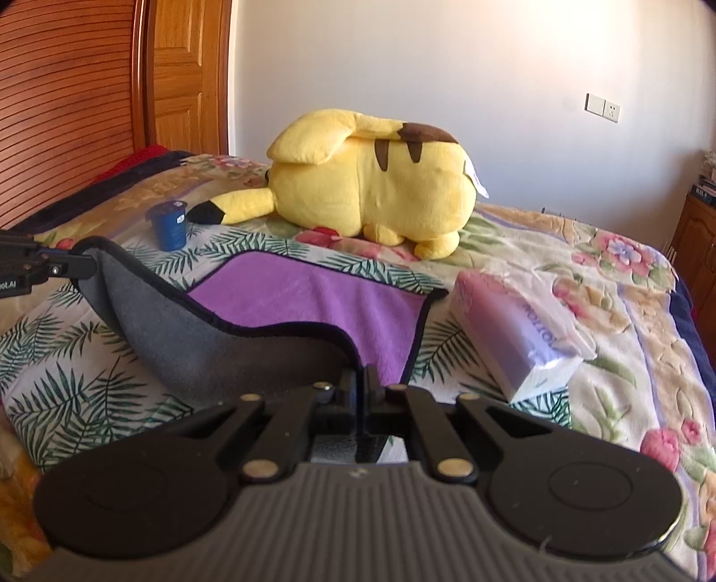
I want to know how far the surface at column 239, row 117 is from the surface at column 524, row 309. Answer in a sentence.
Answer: The surface at column 239, row 117 and the surface at column 524, row 309 sit about 1.90 m from each other.
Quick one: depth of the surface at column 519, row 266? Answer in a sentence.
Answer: Relative to the camera, the surface at column 519, row 266 sits at a depth of 0.56 m.
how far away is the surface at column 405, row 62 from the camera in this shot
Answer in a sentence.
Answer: From the lens, the surface at column 405, row 62 is about 1.22 m away.
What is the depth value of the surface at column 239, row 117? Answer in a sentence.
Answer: The surface at column 239, row 117 appears at a camera distance of 1.64 m.
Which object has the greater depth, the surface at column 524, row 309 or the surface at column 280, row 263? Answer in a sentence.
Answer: In this photo, of the surface at column 524, row 309 and the surface at column 280, row 263, the more distant one is the surface at column 280, row 263.
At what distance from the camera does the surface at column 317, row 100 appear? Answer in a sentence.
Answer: The z-distance from the camera to the surface at column 317, row 100 is 1.45 m.
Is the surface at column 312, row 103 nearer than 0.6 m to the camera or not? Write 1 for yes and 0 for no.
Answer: 0
